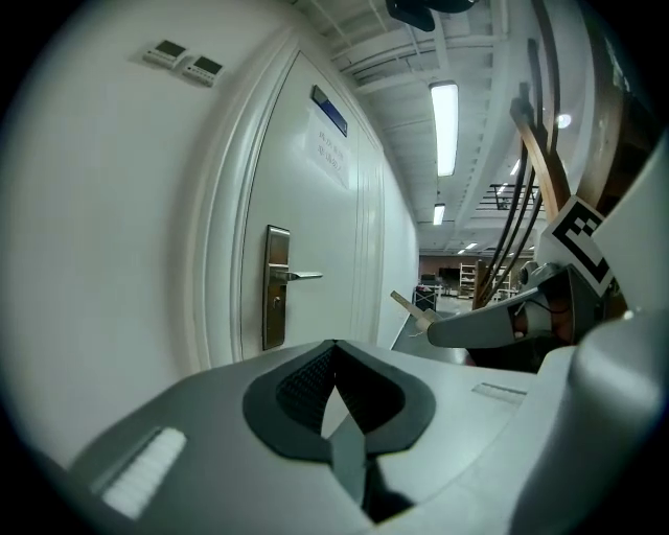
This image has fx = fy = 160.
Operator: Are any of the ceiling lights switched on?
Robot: Yes, they're lit.
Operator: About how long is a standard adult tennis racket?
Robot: A standard adult tennis racket is about 69 centimetres (27 inches) long.
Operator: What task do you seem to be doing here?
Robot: I seem to be approaching a closed door, perhaps to open it by its handle.
Operator: The point at x=344, y=313 closer than the door at pixel x=313, y=241?
Robot: no
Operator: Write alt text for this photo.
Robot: A fisheye view over a dark-tipped gripper facing a closed white door with a metal handle, with a long bright indoor space beyond.
